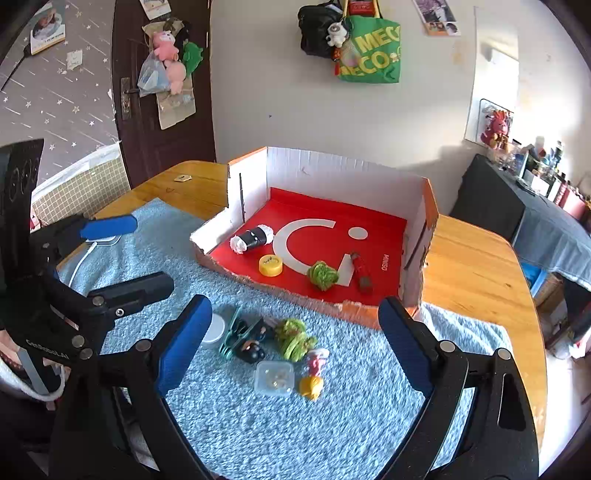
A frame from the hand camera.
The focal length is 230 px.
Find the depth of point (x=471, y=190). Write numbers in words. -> ninety-three centimetres
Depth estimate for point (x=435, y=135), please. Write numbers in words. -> one hundred one centimetres
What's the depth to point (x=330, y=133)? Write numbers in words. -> one hundred twenty-nine centimetres
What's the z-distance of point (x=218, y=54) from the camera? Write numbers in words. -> one hundred twenty-one centimetres
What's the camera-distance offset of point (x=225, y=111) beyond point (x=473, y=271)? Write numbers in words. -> one hundred twenty centimetres
